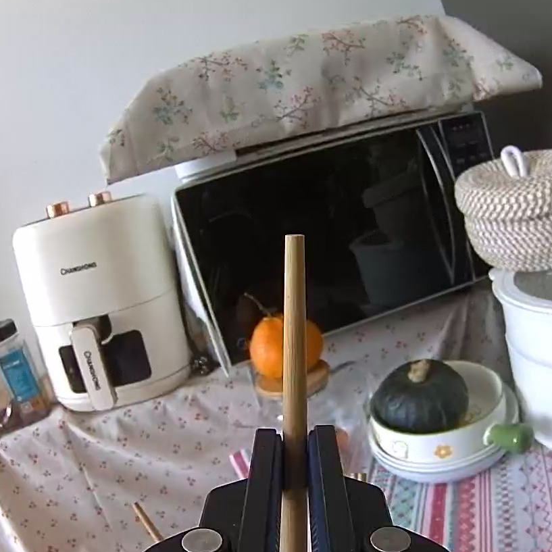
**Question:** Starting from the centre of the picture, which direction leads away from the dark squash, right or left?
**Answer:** left

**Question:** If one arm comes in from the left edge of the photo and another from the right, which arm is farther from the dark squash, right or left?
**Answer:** left

